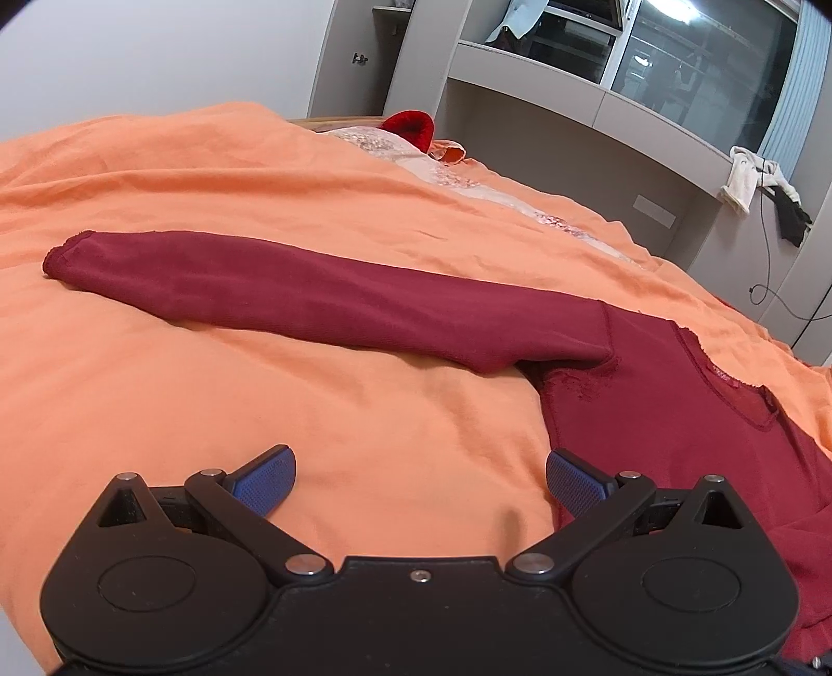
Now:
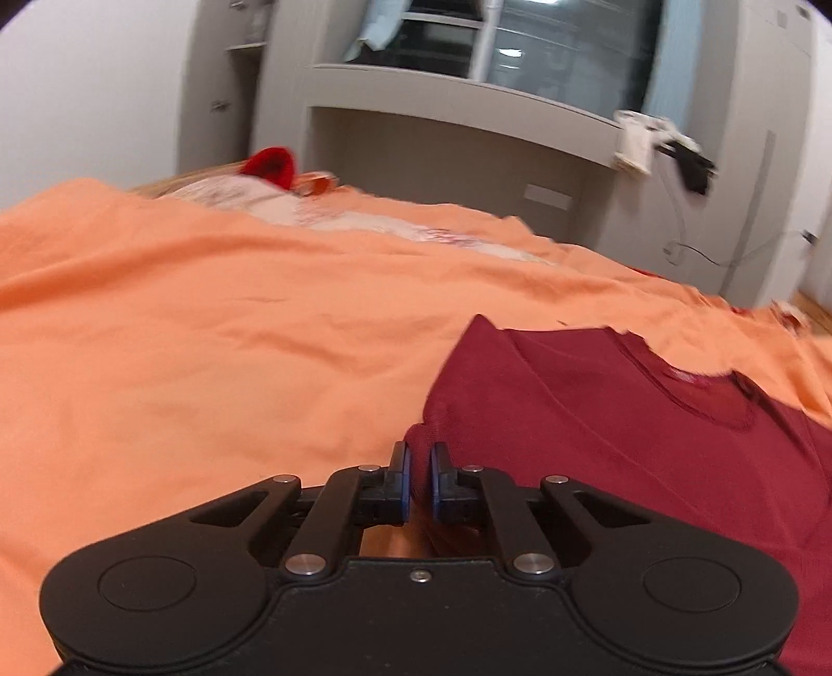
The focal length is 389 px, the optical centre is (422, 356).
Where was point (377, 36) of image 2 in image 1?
[518, 24]
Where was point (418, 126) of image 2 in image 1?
[546, 116]
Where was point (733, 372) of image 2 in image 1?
[763, 387]
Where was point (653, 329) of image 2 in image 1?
[709, 338]
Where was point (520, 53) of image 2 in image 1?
[650, 64]
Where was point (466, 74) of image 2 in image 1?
[598, 78]
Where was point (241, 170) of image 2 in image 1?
[381, 125]
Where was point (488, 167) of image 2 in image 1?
[604, 170]
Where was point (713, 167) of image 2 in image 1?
[810, 222]
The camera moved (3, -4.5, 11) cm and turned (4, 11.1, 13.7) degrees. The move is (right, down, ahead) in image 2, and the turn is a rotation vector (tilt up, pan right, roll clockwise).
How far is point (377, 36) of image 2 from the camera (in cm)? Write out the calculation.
In image 1: (518, 24)
Lens distortion: too large to triangulate
Depth by eye ≈ 133.4 cm
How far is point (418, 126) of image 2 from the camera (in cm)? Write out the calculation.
In image 1: (546, 116)
Lens distortion: too large to triangulate
Depth by eye ≈ 182.0 cm
